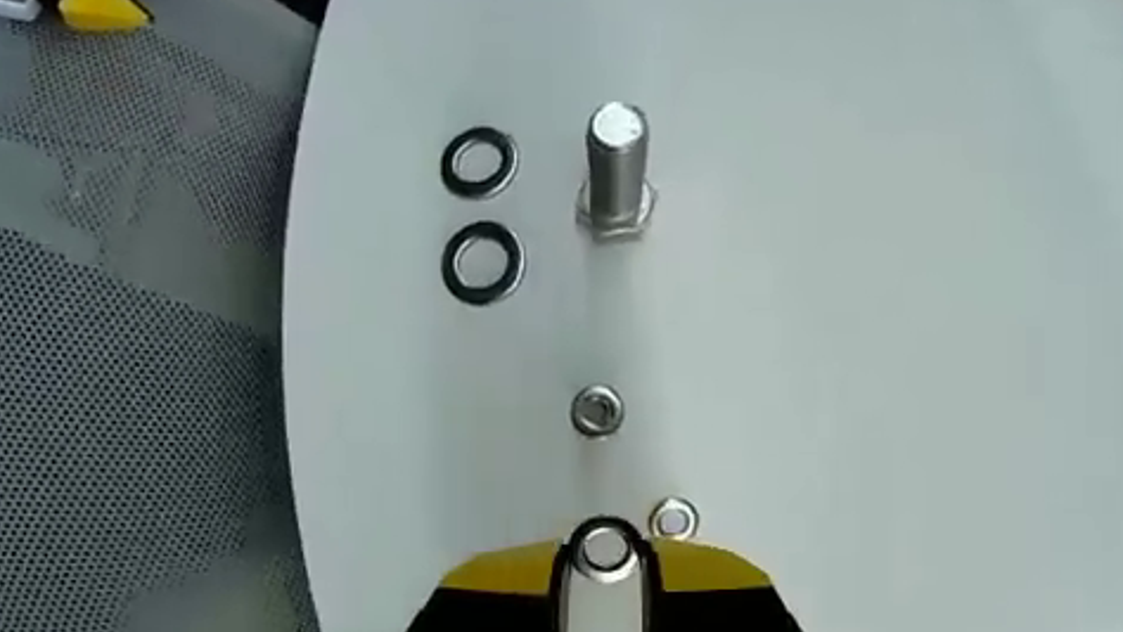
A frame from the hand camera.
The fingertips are 58 millimetres off the work surface.
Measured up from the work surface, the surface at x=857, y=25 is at 0 millimetres.
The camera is 194 millimetres above the work surface.
